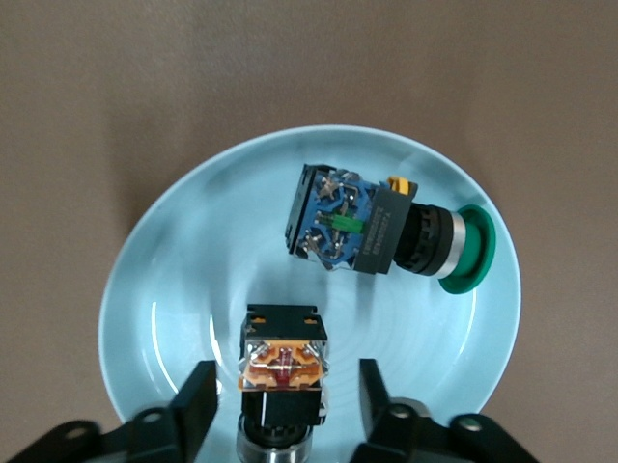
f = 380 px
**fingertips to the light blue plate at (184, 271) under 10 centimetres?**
yes

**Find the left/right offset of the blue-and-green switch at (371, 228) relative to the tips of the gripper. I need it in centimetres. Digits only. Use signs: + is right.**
3.2

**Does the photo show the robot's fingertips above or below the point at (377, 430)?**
above

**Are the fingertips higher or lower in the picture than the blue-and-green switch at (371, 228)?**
lower

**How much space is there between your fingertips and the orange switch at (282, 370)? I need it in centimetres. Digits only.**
1.5

